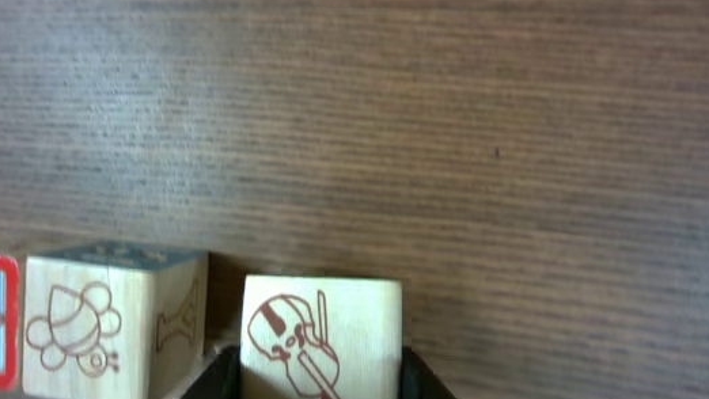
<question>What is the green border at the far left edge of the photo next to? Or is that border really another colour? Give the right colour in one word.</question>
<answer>Red</answer>
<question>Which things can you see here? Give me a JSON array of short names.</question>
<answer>["wooden block with a bee drawing", "wooden block with a red line drawing", "red-bordered object", "black gripper fingers", "brown wood-grain surface"]</answer>
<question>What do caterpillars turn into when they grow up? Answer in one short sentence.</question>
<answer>Caterpillars turn into butterflies or moths.</answer>
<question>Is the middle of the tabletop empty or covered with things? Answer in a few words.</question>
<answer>It's empty</answer>
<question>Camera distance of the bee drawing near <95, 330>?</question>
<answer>86 millimetres</answer>
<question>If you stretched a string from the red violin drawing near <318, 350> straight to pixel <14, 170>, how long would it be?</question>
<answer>106 millimetres</answer>
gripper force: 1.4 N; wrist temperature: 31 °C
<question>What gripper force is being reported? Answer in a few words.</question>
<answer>1.4 N</answer>
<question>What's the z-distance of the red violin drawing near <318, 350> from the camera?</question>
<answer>81 millimetres</answer>
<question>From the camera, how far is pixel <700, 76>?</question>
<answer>104 millimetres</answer>
